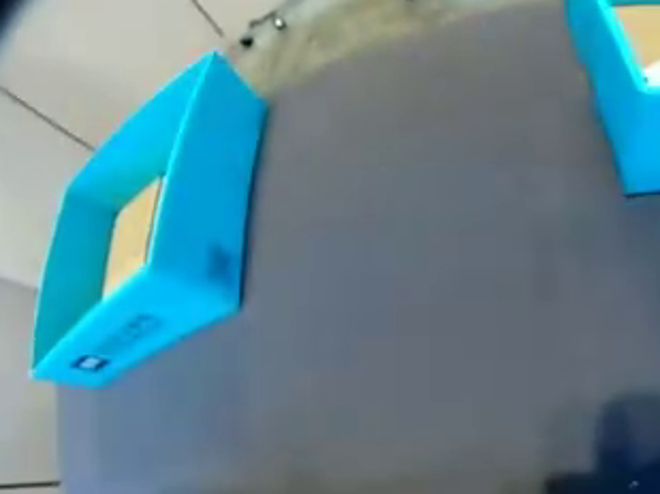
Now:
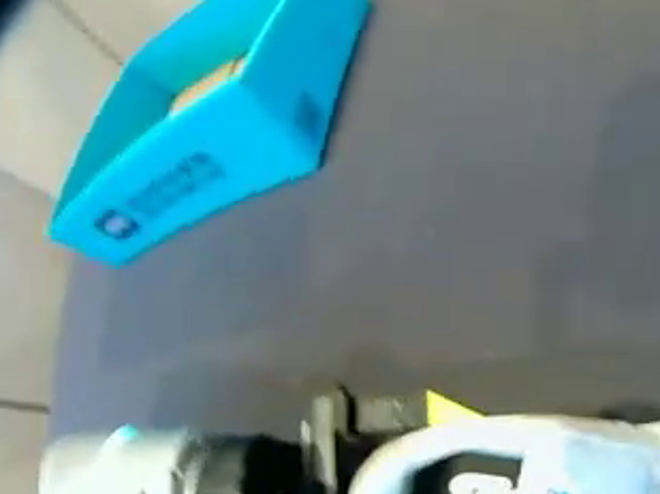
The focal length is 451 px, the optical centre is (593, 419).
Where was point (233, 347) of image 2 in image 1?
[206, 468]
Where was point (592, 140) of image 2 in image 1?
[454, 255]
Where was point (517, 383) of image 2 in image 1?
[415, 493]
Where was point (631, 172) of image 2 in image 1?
[489, 284]
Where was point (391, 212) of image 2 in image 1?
[302, 349]
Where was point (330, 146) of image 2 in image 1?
[246, 281]
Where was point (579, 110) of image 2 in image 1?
[442, 222]
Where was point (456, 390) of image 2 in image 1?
out of view
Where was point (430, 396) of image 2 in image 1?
out of view
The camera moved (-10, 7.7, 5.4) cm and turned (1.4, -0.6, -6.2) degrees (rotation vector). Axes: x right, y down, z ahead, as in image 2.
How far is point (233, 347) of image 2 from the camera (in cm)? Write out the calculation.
In image 1: (206, 468)
Lens distortion: too large to triangulate
Estimated depth: about 29.2 cm
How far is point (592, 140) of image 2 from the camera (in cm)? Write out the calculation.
In image 1: (454, 255)
Lens distortion: too large to triangulate
Estimated depth: about 31.0 cm
